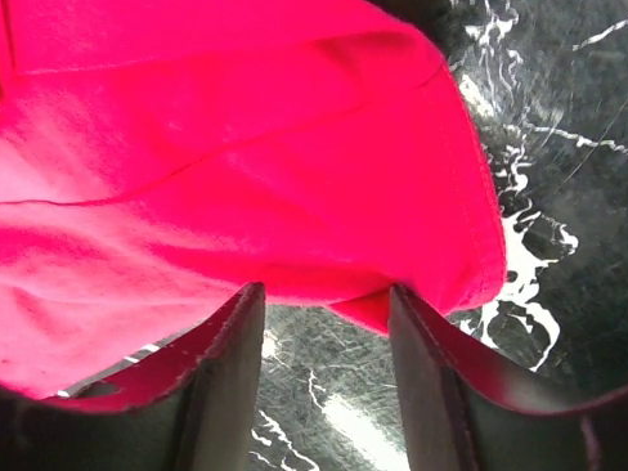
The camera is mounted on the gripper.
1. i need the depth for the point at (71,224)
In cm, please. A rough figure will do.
The camera is 17cm from the point at (71,224).
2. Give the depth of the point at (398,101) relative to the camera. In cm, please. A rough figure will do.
Maybe 14cm.
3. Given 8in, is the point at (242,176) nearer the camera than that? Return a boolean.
true
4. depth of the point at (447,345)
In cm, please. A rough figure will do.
About 10cm.
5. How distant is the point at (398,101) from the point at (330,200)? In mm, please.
Around 36mm.
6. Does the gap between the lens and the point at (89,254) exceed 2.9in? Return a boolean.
true
